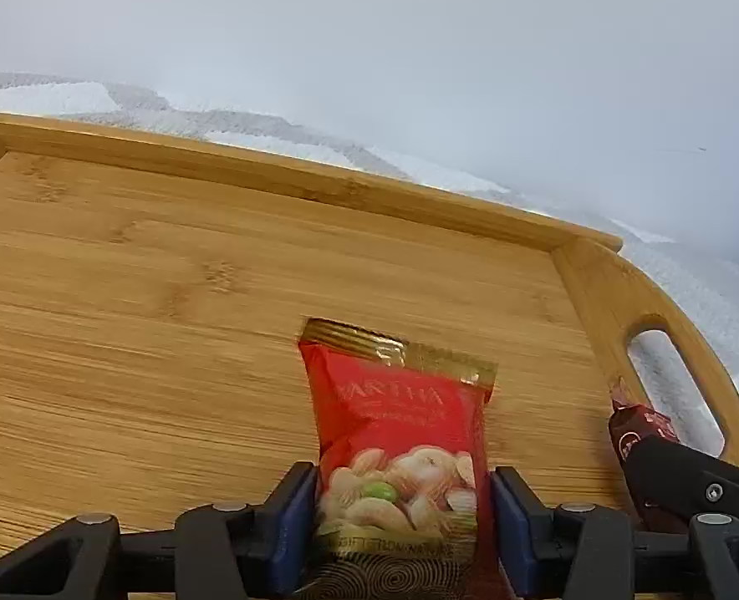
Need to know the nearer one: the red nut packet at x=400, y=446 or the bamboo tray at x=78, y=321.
the red nut packet
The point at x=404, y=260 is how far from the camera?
28.7 centimeters
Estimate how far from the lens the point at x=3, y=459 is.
15.4 centimeters
